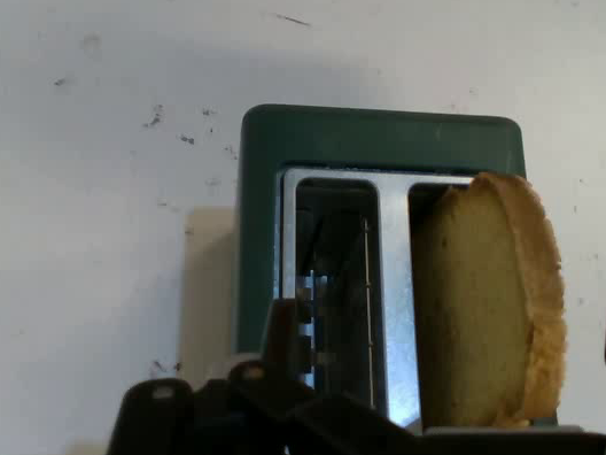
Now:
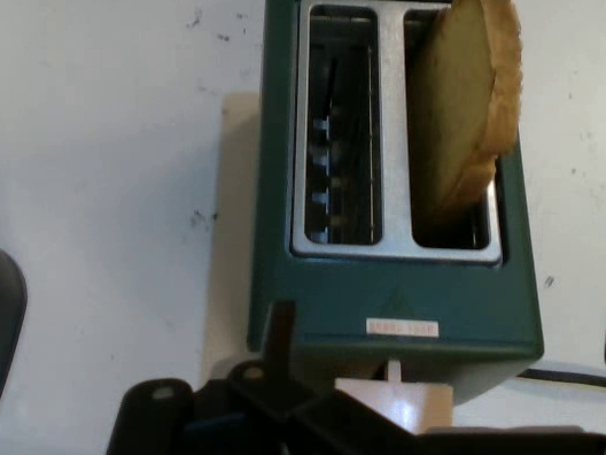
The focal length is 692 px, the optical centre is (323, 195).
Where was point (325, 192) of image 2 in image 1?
[309, 371]
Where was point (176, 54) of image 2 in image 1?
[132, 161]
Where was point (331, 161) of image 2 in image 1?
[316, 332]
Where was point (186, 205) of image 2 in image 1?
[143, 352]
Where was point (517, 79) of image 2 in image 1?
[560, 334]
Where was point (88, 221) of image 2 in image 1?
[26, 377]
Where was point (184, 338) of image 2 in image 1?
out of view
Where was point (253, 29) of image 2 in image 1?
[221, 129]
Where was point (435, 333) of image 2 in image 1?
out of view
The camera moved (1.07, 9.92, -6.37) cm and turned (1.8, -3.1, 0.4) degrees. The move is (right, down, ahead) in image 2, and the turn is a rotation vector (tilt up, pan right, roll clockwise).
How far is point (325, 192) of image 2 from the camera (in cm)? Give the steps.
In image 1: (309, 371)
Lens distortion: small
Corrected for the turn = (309, 371) rotated by (-1.8, 3.1, -0.4) degrees = (348, 394)
Disparity in y = 394 - 192 = 202 px
Pixels from centre = 394 - 195 = 199 px
Depth = (focal length * move down - pixels from centre * move ahead) / disparity = (692 * 9.92 - 199 * (-6.37)) / 202 = (6864.64 - (-1267.63)) / 202 = 8132.27 / 202 = 40.3 cm
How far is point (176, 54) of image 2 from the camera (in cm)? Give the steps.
In image 1: (132, 161)
Lens distortion: small
Corrected for the turn = (132, 161) rotated by (-1.8, 3.1, -0.4) degrees = (172, 184)
Disparity in y = 184 - 54 = 130 px
Pixels from centre = 184 - 195 = -11 px
Depth = (focal length * move down - pixels from centre * move ahead) / disparity = (692 * 9.92 - (-11) * (-6.37)) / 130 = (6864.64 - 70.07) / 130 = 6794.57 / 130 = 52.3 cm
